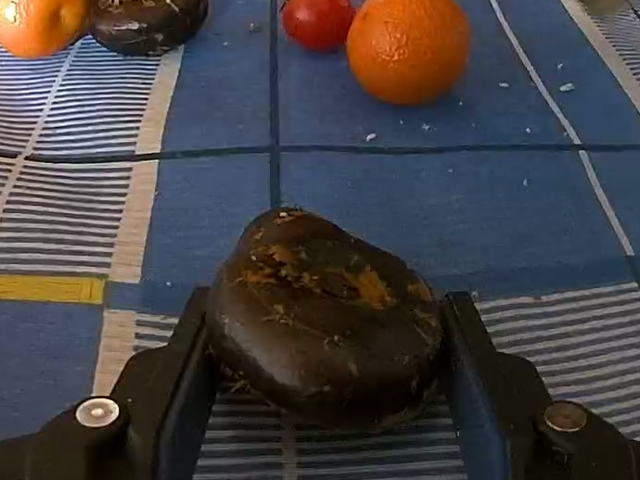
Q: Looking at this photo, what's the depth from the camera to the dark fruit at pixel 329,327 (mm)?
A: 93 mm
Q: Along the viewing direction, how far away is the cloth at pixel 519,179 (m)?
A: 0.160 m
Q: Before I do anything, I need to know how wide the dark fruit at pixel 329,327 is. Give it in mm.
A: 44 mm
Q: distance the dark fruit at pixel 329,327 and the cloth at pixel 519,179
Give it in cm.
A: 9.0 cm
